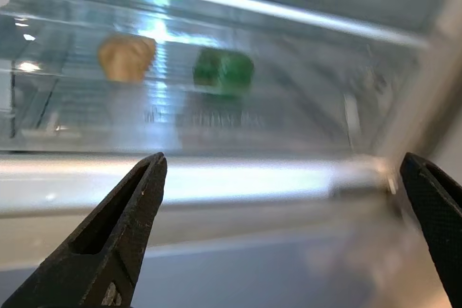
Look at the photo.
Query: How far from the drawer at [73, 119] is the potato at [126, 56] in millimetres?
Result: Roughly 75 millimeters
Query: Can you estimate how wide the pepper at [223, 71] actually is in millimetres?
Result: Roughly 57 millimeters
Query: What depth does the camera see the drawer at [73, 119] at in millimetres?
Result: Roughly 276 millimeters
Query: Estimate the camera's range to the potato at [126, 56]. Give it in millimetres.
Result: Roughly 261 millimeters
